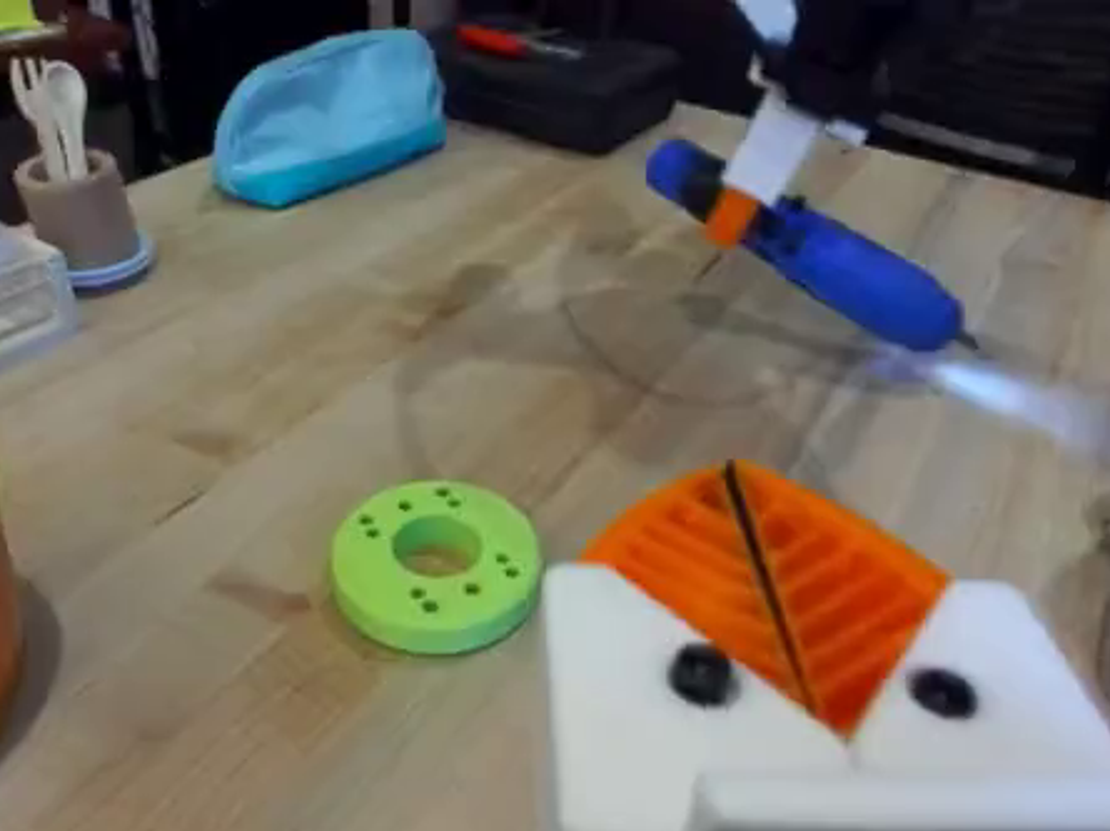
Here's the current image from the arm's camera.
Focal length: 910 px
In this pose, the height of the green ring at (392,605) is 19 millimeters.
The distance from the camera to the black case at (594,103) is 770 millimeters.
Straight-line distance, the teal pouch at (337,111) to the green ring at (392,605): 480 millimeters.
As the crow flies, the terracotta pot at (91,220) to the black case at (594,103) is 425 millimeters.
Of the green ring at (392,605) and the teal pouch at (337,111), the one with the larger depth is the teal pouch.
